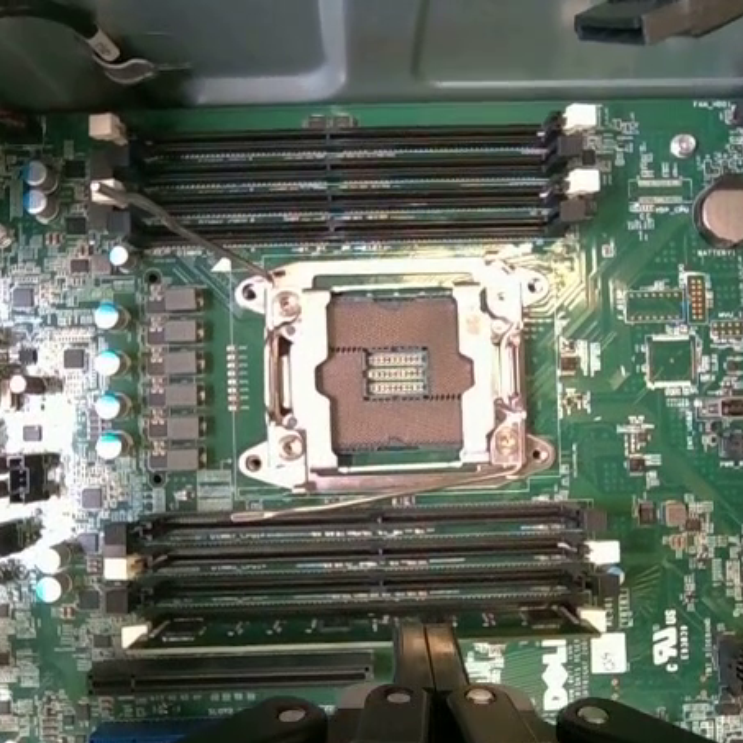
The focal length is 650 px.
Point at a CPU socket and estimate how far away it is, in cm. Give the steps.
Location: (394, 356)
Edge pixels: (267, 379), (524, 371)
Size in pixels = √((524 − 267)² + (379 − 371)²) = 257 px
Actual size ≈ 8.4 cm
Distance from the camera = focal length × actual size / size in pixels = 650 × 8.4 / 257 = 21.2 cm
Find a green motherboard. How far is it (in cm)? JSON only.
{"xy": [597, 360], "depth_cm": 21.6}
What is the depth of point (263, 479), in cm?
21.3
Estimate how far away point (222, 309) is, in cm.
21.5
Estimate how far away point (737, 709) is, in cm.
21.3
